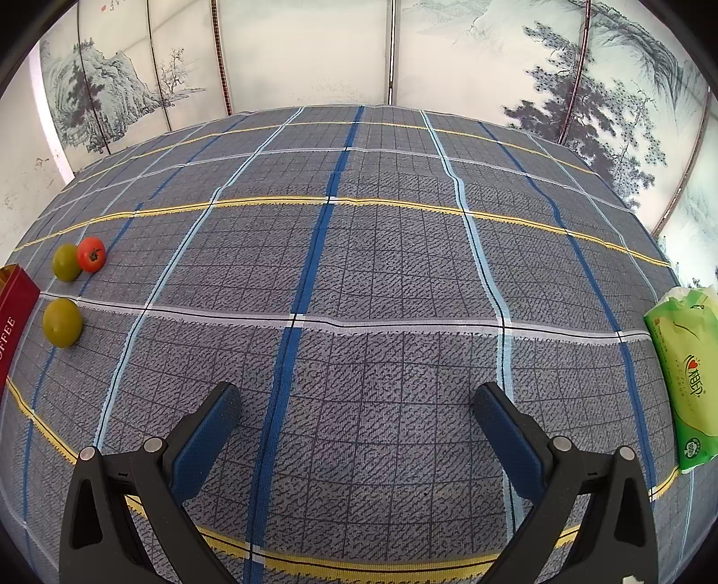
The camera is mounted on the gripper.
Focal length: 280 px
Q1. If I'm looking through this camera, how far away is point (479, 388)?
A. 14.7 cm
B. 10.2 cm
A1. B

Q2. Estimate how far from the lens point (382, 125) is.
A. 31.6 cm
B. 63.7 cm
A2. A

Q3. Would you say point (465, 349) or point (477, 115) is farther from the camera?
A. point (465, 349)
B. point (477, 115)
A3. B

